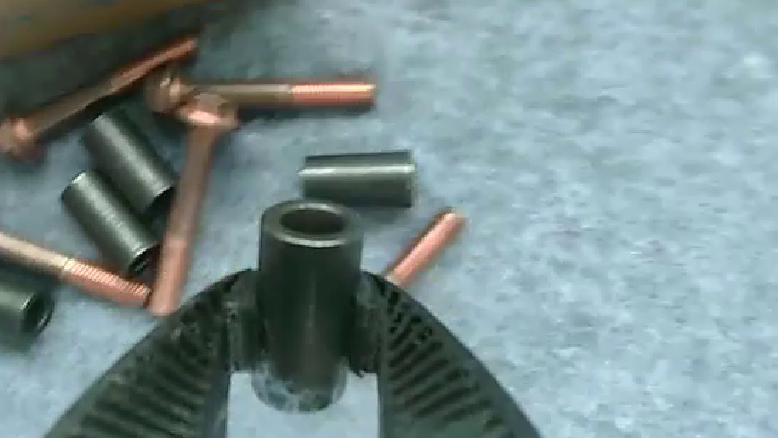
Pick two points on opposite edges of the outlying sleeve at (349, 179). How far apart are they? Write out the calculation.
True size ~ 3.6 cm
Opposite edges: (301, 179), (415, 179)
Size in pixels = 415 - 301 = 114 px
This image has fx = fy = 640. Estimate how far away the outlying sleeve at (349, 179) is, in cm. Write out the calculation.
Depth = focal length * true size / size in pixels = 640 * 3.6 / 114 = 20.2 cm
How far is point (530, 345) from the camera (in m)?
0.198
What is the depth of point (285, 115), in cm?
21.2
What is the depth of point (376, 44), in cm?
20.8
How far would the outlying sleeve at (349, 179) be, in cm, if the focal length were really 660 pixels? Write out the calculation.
Depth = focal length * true size / size in pixels = 660 * 3.6 / 114 = 20.8 cm
